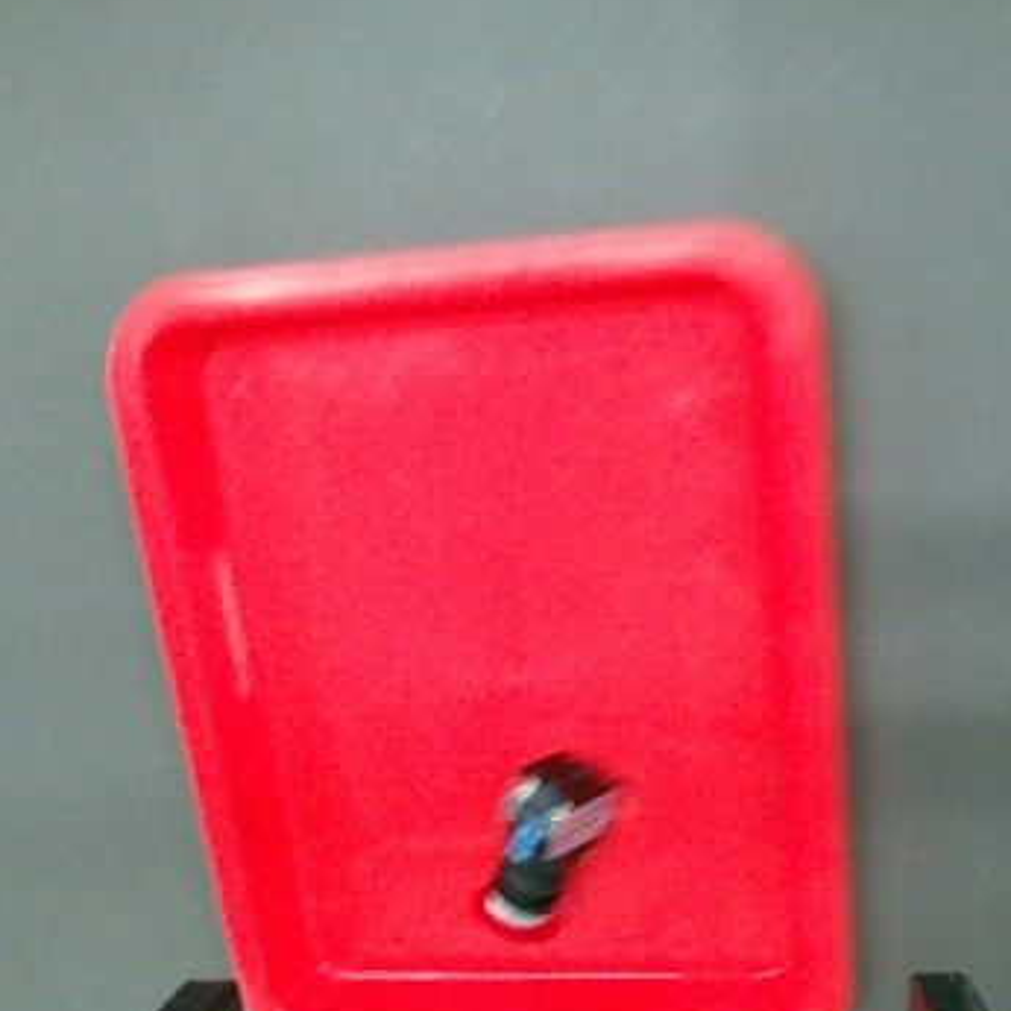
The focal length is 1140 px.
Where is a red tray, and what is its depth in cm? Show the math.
Position in the image: (484, 508)
Opposite edges: (170, 679), (837, 634)
Span in pixels = sqrt((837 - 170)^2 + (679 - 634)^2) = 669 px
Real span ≈ 26.8 cm
Depth = focal length * real span / span in pixels = 1140 * 26.8 / 669 = 45.7 cm
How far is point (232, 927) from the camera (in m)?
0.490
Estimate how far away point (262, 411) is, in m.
0.451
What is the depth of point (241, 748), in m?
0.479
